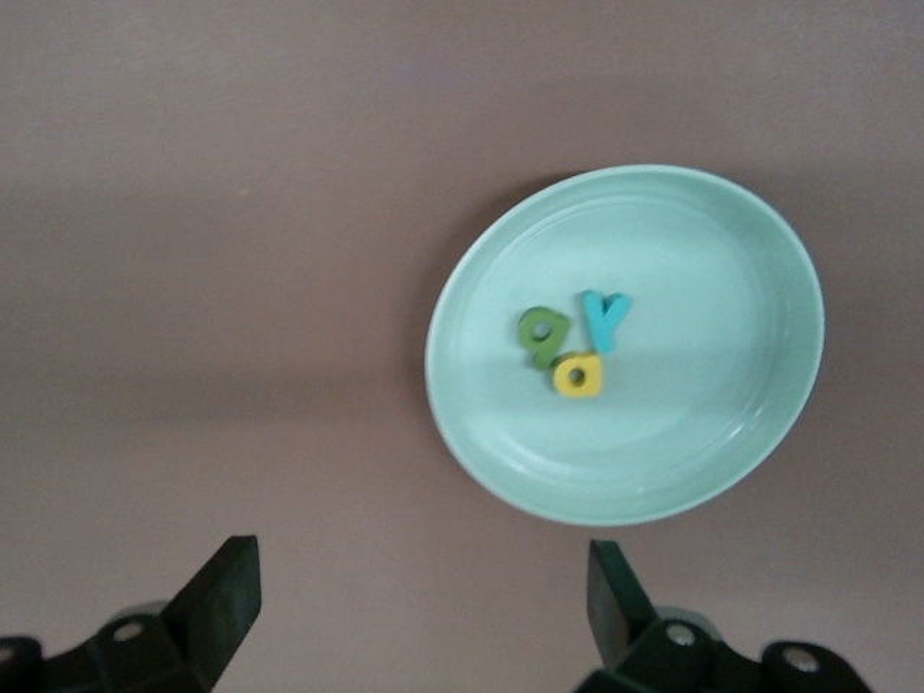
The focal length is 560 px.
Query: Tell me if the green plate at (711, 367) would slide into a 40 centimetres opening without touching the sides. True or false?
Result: True
